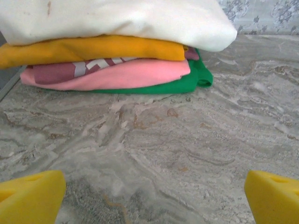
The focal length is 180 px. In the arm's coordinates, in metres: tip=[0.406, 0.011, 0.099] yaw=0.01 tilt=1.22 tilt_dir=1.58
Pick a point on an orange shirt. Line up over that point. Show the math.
Orange shirt: pixel (93, 49)
Spot straight below the gripper: (154, 222)
Offset right in the image ~ -0.070 m
Offset up in the image ~ 0.164 m
Image right, in the arm's axes = (cos(yaw), sin(yaw)) = (cos(0.01), sin(0.01)) = (1.000, 0.010)
Image up, in the arm's axes = (-sin(yaw), cos(yaw)) = (-0.010, 1.000)
Move = offset right * image right + offset up * image up = -0.070 * (1.000, 0.010) + 0.164 * (-0.010, 1.000) = (-0.072, 0.163) m
Target = tip + move = (0.406, 0.011) + (-0.072, 0.163) = (0.334, 0.174) m
Length of the move = sqrt((-0.072)**2 + 0.163**2) = 0.178 m
Lined up already (within 0.02 m)? 0.178 >= 0.02, so no
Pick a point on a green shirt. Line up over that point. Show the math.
Green shirt: pixel (187, 84)
Spot straight below the gripper: (154, 222)
Offset right in the image ~ 0.043 m
Offset up in the image ~ 0.153 m
Image right, in the arm's axes = (cos(yaw), sin(yaw)) = (cos(0.01), sin(0.01)) = (1.000, 0.010)
Image up, in the arm's axes = (-sin(yaw), cos(yaw)) = (-0.010, 1.000)
Move = offset right * image right + offset up * image up = 0.043 * (1.000, 0.010) + 0.153 * (-0.010, 1.000) = (0.041, 0.153) m
Target = tip + move = (0.406, 0.011) + (0.041, 0.153) = (0.447, 0.164) m
Length of the move = sqrt(0.041**2 + 0.153**2) = 0.158 m
Lined up already (within 0.02 m)? 0.158 >= 0.02, so no
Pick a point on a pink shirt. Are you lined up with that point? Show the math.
Pink shirt: pixel (140, 75)
Spot straight below the gripper: (154, 222)
Offset right in the image ~ -0.017 m
Offset up in the image ~ 0.156 m
Image right, in the arm's axes = (cos(yaw), sin(yaw)) = (cos(0.01), sin(0.01)) = (1.000, 0.010)
Image up, in the arm's axes = (-sin(yaw), cos(yaw)) = (-0.010, 1.000)
Move = offset right * image right + offset up * image up = -0.017 * (1.000, 0.010) + 0.156 * (-0.010, 1.000) = (-0.019, 0.156) m
Target = tip + move = (0.406, 0.011) + (-0.019, 0.156) = (0.387, 0.167) m
Length of the move = sqrt((-0.019)**2 + 0.156**2) = 0.157 m
Lined up (within 0.02 m)? 0.157 >= 0.02, so no
